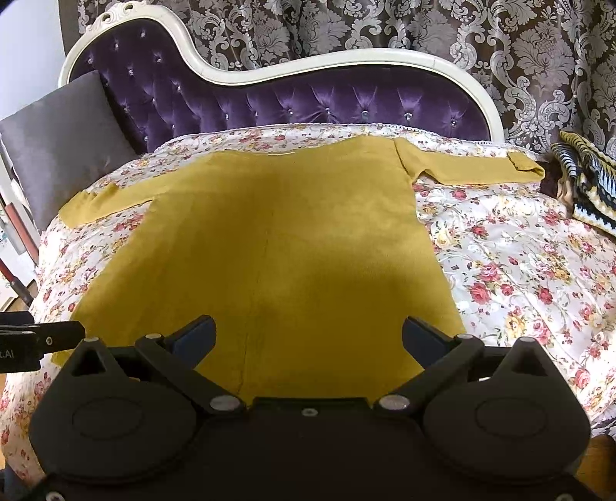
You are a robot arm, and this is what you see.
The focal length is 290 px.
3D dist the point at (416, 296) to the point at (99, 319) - 32 centimetres
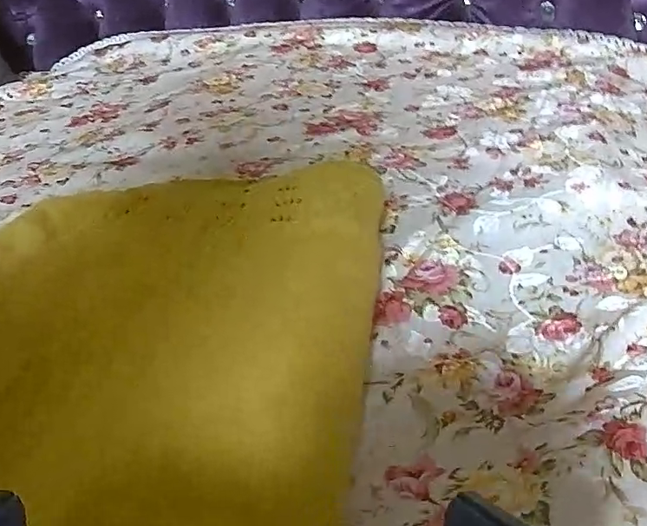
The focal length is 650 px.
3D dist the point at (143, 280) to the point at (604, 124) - 36 centimetres
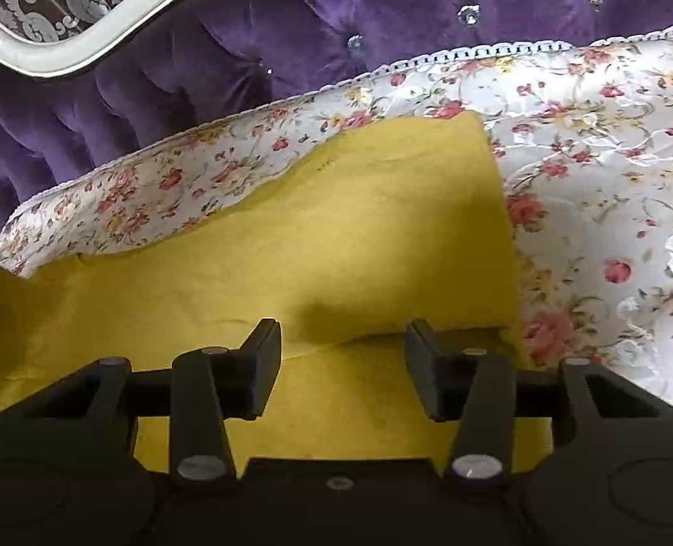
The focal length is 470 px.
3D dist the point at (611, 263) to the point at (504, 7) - 22 centimetres
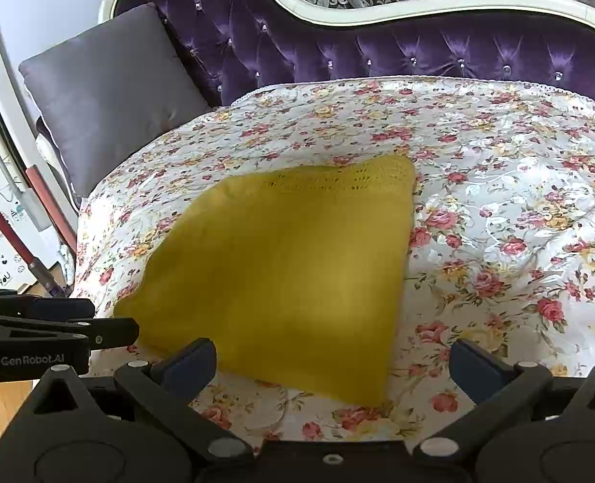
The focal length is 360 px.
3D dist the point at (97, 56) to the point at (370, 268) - 76 centimetres
